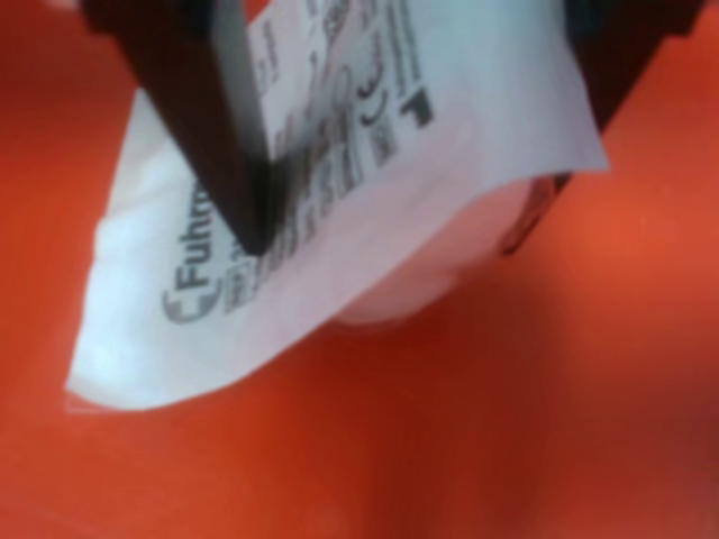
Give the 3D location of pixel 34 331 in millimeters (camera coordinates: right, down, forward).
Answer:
(-55, 12, 118)

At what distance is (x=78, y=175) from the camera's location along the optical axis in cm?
13.7

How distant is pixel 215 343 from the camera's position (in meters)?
0.12

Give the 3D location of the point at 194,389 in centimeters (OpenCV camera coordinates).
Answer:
(-2.7, 2.1, 11.2)

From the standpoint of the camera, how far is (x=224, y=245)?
0.412 ft

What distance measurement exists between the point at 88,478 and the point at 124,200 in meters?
0.05

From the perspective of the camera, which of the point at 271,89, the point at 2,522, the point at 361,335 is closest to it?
the point at 2,522

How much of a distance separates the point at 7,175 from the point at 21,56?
35 millimetres

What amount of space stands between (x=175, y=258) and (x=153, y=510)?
0.04 metres

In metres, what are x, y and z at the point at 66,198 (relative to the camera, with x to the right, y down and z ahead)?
(-0.057, -0.012, 0.134)

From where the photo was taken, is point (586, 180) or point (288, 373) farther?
point (586, 180)

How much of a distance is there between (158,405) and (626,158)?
105mm

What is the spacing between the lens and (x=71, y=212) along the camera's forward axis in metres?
0.13

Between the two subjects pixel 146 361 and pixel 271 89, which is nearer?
pixel 146 361

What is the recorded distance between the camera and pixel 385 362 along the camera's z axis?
4.65 inches

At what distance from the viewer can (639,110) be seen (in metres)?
0.15

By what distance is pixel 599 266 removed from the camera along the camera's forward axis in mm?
131

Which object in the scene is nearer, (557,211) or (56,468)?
(56,468)

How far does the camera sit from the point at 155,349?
11.6 cm

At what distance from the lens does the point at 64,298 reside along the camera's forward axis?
0.399 ft

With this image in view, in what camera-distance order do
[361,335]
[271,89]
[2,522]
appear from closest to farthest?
[2,522] → [361,335] → [271,89]
